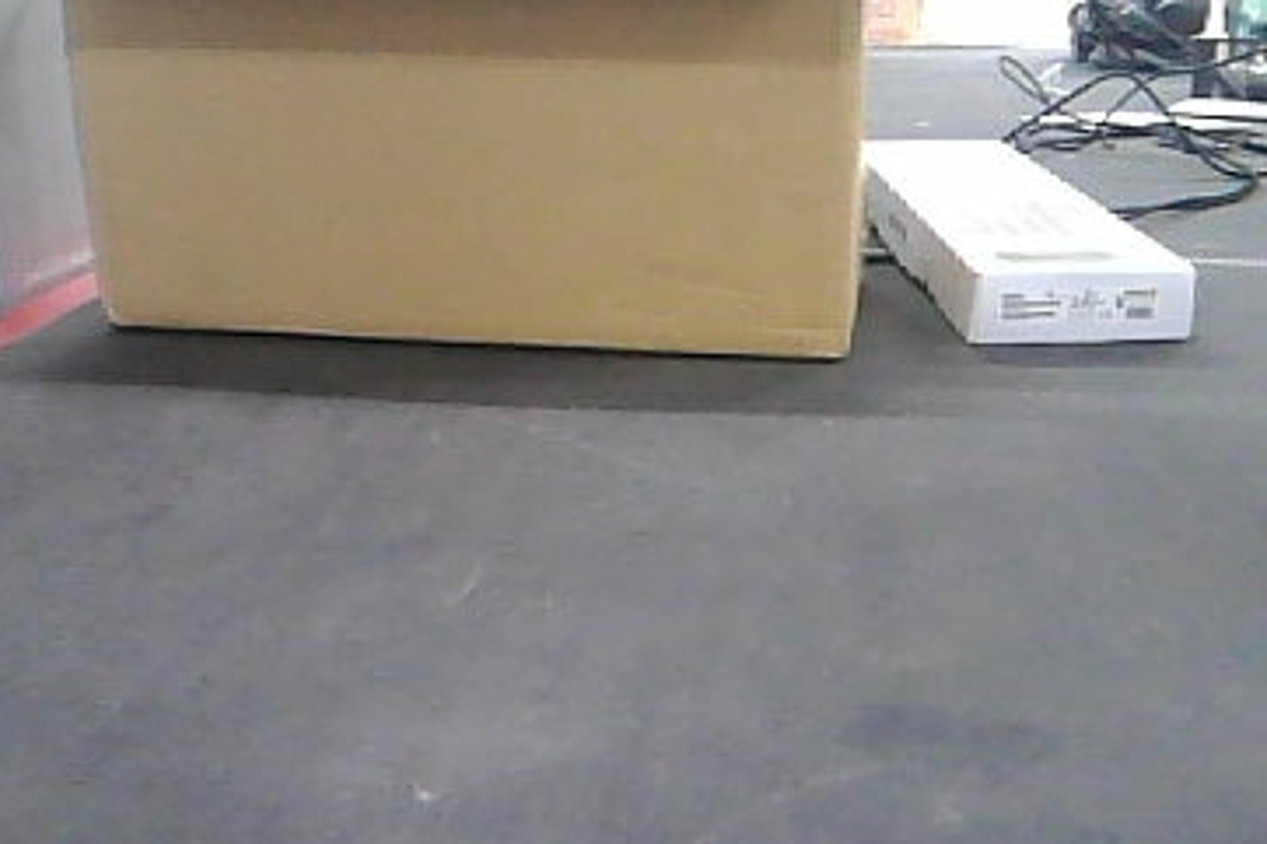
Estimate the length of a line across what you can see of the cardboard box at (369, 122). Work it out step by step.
Actual span ≈ 44.9 cm
Endpoints: (80, 114), (860, 136)
Span in pixels = √((860 - 80)² + (136 - 114)²) = 780 px
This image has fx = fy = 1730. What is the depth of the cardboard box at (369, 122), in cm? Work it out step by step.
Distance from the camera = focal length × actual span / span in pixels = 1730 × 44.9 / 780 = 99.6 cm
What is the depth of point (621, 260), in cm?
100.9
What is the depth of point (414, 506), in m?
0.772
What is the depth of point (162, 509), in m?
0.763
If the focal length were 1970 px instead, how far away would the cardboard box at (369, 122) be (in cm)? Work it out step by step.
Distance from the camera = focal length × actual span / span in pixels = 1970 × 44.9 / 780 = 113.4 cm
